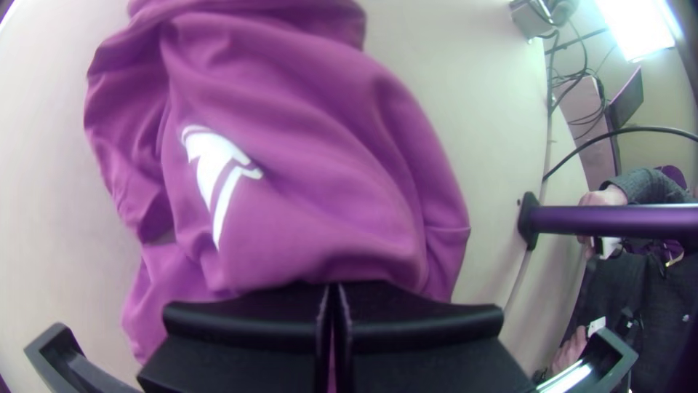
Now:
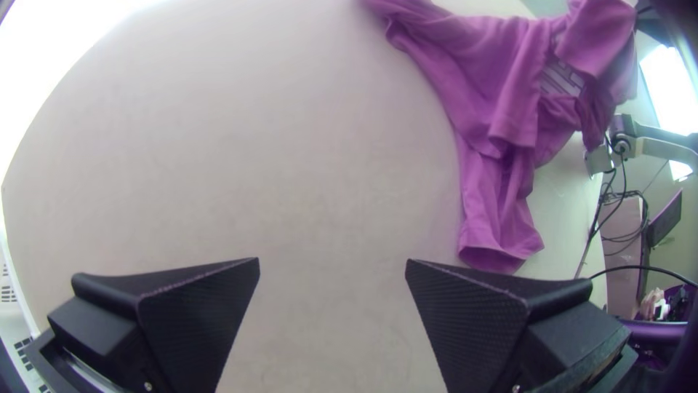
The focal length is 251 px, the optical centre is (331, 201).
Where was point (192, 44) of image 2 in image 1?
out of view
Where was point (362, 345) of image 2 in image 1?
hidden
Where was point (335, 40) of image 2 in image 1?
out of view
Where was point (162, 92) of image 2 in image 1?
out of view
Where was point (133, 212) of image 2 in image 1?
out of view
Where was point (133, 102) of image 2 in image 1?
out of view
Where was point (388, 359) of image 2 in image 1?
hidden
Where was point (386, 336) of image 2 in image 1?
hidden
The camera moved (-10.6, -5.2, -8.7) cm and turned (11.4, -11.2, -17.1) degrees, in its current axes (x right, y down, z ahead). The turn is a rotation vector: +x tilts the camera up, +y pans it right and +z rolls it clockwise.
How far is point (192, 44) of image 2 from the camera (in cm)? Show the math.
Same point in image 1: out of view, so can't triangulate
Estimated depth: about 20.3 cm
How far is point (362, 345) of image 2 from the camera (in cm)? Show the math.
Same point in image 1: hidden, so can't triangulate
Estimated depth: about 19.2 cm
